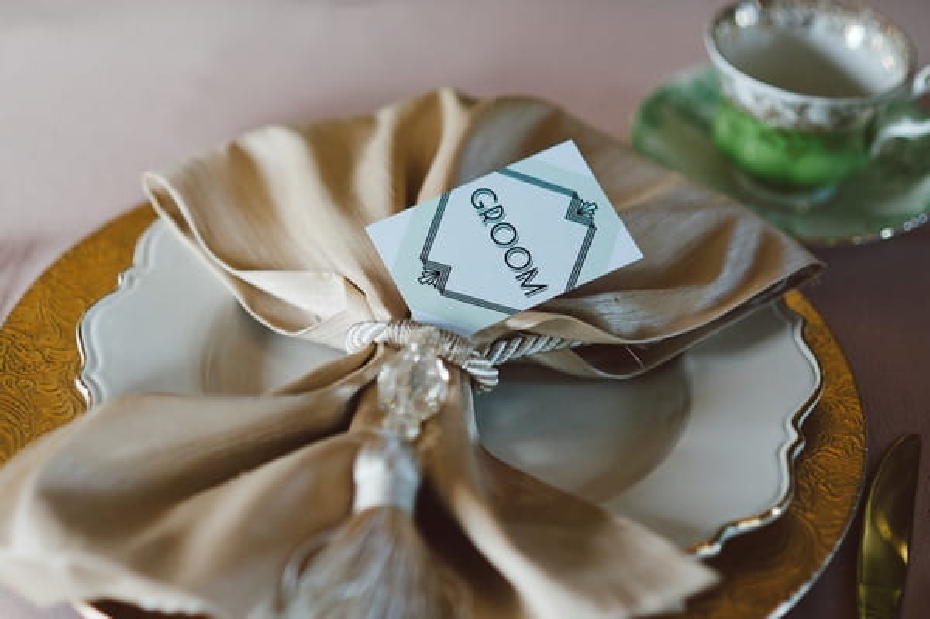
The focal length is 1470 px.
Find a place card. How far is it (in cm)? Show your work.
Pixel: (506, 242)
Opposite edges: (391, 273), (611, 208)
Span in pixels = sqrt((611 - 391)**2 + (273 - 208)**2) = 229 px
Physical span ~ 8.2 cm
Depth = focal length * physical span / span in pixels = 1470 * 8.2 / 229 = 52.6 cm
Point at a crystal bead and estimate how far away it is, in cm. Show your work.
Pixel: (413, 385)
Opposite edges: (400, 435), (428, 329)
Span in pixels = sqrt((428 - 400)**2 + (435 - 329)**2) = 110 px
Physical span ~ 3.7 cm
Depth = focal length * physical span / span in pixels = 1470 * 3.7 / 110 = 49.4 cm
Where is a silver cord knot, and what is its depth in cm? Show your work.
Pixel: (458, 348)
Opposite edges: (346, 335), (578, 345)
Span in pixels = sqrt((578 - 346)**2 + (345 - 335)**2) = 232 px
Physical span ~ 8.2 cm
Depth = focal length * physical span / span in pixels = 1470 * 8.2 / 232 = 52.0 cm
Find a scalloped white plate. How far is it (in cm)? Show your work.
Pixel: (532, 421)
Opposite edges: (86, 321), (792, 452)
Span in pixels = sqrt((792 - 86)**2 + (452 - 321)**2) = 718 px
Physical span ~ 26.3 cm
Depth = focal length * physical span / span in pixels = 1470 * 26.3 / 718 = 53.8 cm
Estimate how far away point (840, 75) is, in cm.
70.5
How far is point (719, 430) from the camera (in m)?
0.525
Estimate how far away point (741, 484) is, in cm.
49.9
